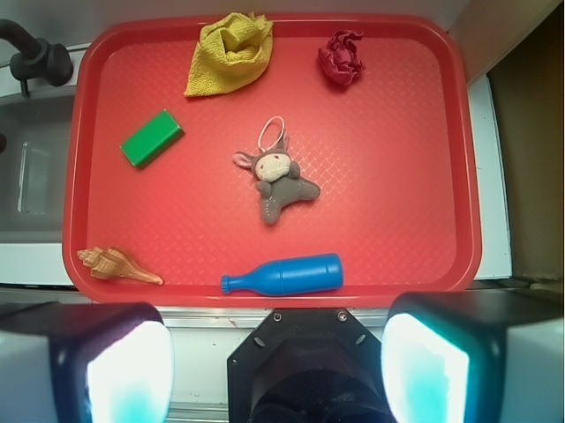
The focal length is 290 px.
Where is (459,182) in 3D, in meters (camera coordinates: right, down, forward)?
(0.195, -0.034, 0.288)

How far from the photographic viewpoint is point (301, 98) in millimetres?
305

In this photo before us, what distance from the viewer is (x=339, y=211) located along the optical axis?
0.963 feet

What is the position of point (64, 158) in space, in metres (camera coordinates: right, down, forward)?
(-0.228, -0.064, 0.311)

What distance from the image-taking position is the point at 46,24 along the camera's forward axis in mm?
301

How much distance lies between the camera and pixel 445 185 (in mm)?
293

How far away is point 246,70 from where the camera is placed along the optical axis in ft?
0.961

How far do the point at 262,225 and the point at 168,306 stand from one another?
0.406ft

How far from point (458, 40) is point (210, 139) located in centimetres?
29.2

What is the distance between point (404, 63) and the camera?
0.306m

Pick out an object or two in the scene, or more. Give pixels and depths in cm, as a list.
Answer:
- tray (459, 132): 28.9 cm
- blue bottle (284, 274): 26.6 cm
- block (152, 137): 29.6 cm
- cloth (229, 51): 28.7 cm
- mouse (278, 181): 26.8 cm
- shell (116, 263): 27.1 cm

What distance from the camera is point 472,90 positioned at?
30.5 cm

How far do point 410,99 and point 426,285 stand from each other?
194 mm

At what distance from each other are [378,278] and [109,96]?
1.139 feet

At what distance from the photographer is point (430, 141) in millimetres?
297
